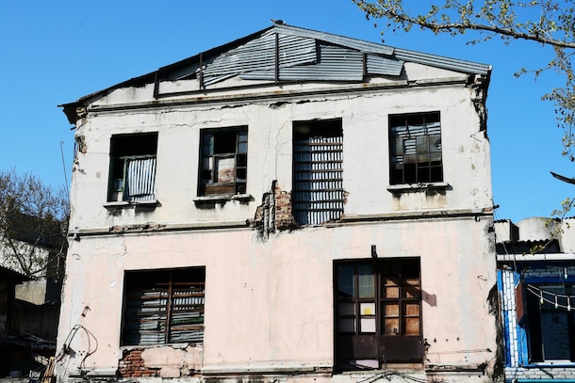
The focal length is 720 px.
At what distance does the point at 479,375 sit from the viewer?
46.0 ft

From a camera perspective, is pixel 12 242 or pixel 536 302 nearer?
pixel 536 302

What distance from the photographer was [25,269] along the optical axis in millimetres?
33715

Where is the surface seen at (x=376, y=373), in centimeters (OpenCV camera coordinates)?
(180, 368, 1449)

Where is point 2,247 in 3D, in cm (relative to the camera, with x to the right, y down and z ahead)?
(-1379, 273, 3466)

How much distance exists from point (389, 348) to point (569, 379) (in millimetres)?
3492

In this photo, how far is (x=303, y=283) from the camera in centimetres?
1529

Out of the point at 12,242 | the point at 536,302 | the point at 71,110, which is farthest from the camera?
the point at 12,242

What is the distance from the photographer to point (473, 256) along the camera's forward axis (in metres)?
14.6

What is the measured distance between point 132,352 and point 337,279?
485 centimetres

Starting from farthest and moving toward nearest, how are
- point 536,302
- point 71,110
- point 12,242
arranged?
point 12,242 → point 71,110 → point 536,302

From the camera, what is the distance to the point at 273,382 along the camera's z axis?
1488 cm

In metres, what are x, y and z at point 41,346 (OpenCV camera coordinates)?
(-8.07, 5.11, 23.56)

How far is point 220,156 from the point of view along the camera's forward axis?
54.8 ft

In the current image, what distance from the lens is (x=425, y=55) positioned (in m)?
16.0

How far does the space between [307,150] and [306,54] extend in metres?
2.33

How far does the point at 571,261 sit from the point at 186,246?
8.16 metres

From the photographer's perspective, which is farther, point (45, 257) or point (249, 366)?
point (45, 257)

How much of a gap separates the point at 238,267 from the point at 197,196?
1970 mm

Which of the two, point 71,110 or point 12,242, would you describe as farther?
point 12,242

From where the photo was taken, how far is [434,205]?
49.7 feet

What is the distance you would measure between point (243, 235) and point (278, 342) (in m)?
2.46

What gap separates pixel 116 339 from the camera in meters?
16.0
